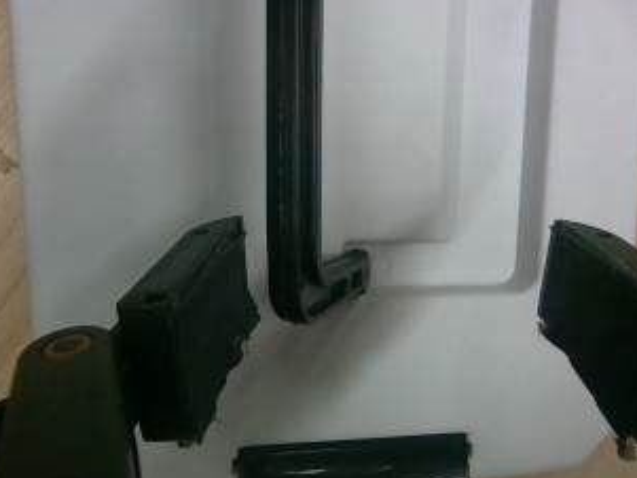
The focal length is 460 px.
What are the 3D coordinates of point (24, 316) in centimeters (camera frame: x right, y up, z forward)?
(-9.1, -2.4, 14.9)

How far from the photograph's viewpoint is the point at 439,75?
5.05 inches

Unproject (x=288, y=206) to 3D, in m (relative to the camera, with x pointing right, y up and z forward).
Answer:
(-0.005, 0.006, 0.083)

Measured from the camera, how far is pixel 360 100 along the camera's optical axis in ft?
0.42

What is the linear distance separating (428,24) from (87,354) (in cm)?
11.6

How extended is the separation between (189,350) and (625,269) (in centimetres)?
7.2

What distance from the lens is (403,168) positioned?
0.429 feet

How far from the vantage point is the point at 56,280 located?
130 mm

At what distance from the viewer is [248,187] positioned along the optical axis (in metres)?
0.13

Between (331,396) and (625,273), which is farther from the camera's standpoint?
(331,396)

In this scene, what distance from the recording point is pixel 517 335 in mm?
137

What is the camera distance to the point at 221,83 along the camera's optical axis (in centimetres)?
12.6

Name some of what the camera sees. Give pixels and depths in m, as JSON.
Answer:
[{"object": "black latch", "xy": [350, 462], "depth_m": 0.134}, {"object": "black handle", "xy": [295, 161], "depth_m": 0.081}]

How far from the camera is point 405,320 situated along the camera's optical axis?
0.442 ft

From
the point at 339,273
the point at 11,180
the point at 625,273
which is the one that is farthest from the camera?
the point at 11,180

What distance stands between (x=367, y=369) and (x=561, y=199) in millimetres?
77

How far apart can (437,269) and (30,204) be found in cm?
11.3

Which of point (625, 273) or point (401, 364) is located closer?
point (625, 273)
